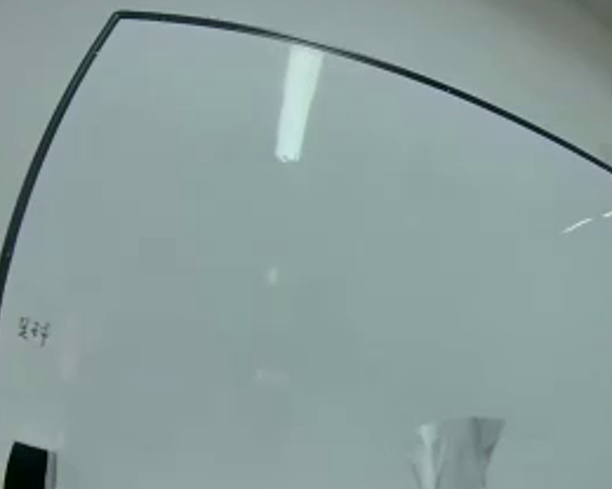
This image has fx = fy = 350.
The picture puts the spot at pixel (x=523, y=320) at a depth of 512 mm.
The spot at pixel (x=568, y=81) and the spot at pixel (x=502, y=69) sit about 395 mm from each other.
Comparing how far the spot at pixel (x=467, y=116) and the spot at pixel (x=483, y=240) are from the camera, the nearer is the spot at pixel (x=483, y=240).
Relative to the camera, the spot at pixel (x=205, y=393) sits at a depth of 431 mm.
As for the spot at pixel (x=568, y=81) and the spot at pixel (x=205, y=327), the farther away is the spot at pixel (x=568, y=81).
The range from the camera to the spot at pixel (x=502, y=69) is 1124 mm.
